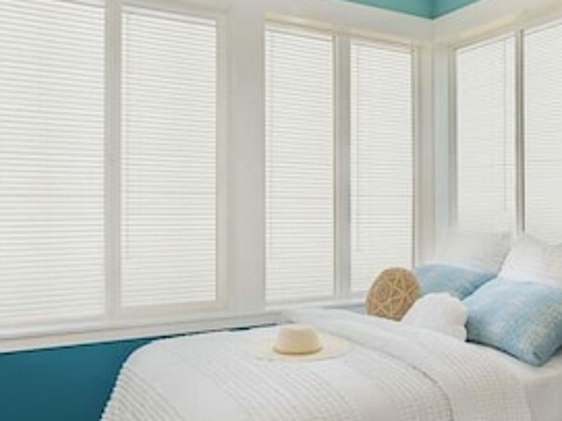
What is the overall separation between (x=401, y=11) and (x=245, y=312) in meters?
2.16

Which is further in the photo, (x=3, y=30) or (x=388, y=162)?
(x=388, y=162)

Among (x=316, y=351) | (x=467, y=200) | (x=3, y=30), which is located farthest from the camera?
(x=467, y=200)

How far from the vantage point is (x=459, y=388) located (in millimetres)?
2192

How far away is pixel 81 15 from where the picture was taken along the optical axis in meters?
3.20

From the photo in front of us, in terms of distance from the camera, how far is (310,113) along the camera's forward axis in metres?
3.80

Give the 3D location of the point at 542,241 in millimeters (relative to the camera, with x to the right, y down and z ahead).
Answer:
(1375, 164, 3142)

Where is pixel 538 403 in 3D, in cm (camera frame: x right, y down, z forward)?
(103, 77, 240)

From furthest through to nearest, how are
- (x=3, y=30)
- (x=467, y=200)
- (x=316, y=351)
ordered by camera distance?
(x=467, y=200), (x=3, y=30), (x=316, y=351)

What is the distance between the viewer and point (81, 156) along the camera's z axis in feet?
10.5

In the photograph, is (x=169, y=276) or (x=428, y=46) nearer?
(x=169, y=276)

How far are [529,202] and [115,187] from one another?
7.31 ft

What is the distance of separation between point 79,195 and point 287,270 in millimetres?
1228

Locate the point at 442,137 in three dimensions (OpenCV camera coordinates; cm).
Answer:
(109, -48, 406)

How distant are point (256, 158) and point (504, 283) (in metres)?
1.50

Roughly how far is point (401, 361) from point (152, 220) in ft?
5.20

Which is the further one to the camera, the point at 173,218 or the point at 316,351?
the point at 173,218

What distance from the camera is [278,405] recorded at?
6.55 feet

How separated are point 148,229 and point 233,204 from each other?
1.53 feet

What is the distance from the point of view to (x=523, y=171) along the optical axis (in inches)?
135

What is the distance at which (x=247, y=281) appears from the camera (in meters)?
3.50

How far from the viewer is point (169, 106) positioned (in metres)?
3.38

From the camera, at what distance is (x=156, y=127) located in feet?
11.0
